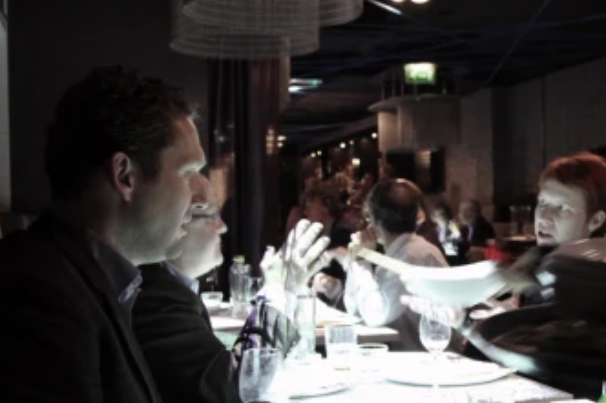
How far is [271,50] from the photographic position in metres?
4.93

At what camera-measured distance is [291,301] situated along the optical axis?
3.37 metres

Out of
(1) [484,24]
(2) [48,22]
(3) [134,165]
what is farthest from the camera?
(1) [484,24]

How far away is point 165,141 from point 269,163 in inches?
227

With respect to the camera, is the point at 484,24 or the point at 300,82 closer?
the point at 484,24

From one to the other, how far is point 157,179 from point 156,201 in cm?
4

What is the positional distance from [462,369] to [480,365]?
111 millimetres

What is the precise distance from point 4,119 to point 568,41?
6529 millimetres

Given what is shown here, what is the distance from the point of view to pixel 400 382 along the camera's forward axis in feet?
8.63

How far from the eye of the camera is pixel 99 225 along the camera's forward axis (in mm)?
1791

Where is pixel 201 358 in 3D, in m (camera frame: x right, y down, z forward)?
(-0.25, 0.39, 2.32)

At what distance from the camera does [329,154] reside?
72.7ft

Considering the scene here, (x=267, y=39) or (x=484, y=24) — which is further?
(x=484, y=24)

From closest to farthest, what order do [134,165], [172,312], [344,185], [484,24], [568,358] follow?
[568,358], [134,165], [172,312], [484,24], [344,185]

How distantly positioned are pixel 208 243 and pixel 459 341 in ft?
4.21

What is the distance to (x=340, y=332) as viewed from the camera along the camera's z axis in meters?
2.81

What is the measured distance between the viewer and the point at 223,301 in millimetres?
6227

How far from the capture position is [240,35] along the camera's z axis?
5.04 meters

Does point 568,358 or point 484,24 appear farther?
point 484,24

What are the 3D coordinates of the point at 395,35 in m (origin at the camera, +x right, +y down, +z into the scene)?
(1.02, -1.81, 10.27)

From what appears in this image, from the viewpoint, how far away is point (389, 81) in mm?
12487

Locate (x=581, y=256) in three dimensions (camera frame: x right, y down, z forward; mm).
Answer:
(285, 56, 934)

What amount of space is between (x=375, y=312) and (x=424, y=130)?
7569 millimetres
